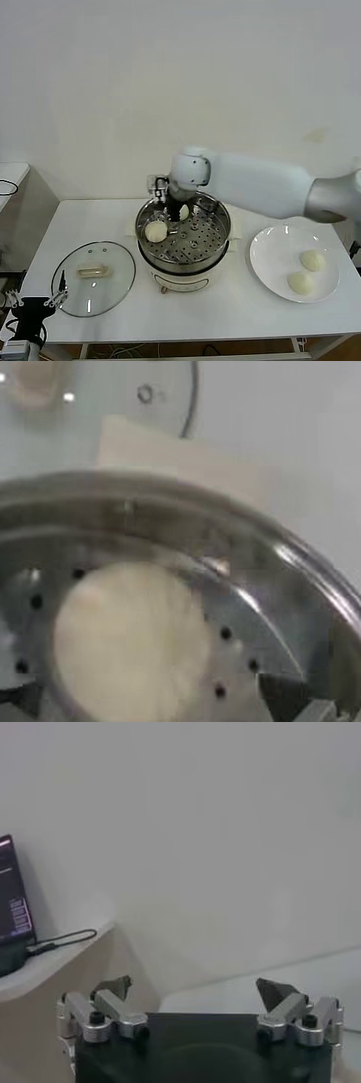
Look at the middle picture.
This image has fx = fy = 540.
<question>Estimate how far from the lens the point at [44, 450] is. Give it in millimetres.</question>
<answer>423 mm.</answer>
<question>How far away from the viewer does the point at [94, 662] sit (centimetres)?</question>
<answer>25.2 cm.</answer>
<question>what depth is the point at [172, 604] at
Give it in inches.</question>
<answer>10.6 in.</answer>
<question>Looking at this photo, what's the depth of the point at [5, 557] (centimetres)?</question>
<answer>24.6 cm.</answer>
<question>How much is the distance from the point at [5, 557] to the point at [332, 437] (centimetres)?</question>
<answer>38.5 cm.</answer>
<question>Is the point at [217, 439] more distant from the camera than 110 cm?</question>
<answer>No.</answer>
